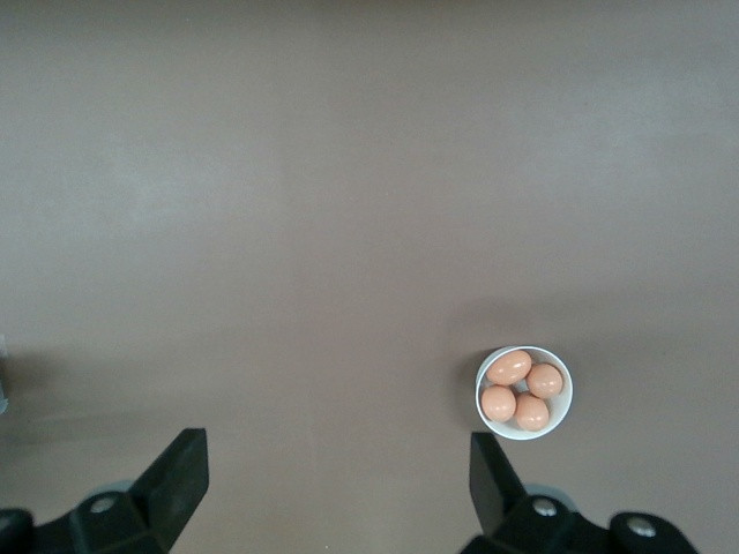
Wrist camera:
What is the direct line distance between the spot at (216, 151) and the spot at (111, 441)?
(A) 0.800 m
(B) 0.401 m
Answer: B
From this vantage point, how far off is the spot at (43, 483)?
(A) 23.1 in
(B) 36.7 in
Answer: A
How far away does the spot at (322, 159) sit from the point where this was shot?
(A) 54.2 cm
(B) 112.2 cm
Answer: A
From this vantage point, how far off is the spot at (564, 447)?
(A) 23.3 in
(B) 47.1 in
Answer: A
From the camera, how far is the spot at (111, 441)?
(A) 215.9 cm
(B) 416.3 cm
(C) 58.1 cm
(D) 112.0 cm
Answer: C
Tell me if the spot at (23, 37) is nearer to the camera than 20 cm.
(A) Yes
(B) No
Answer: B
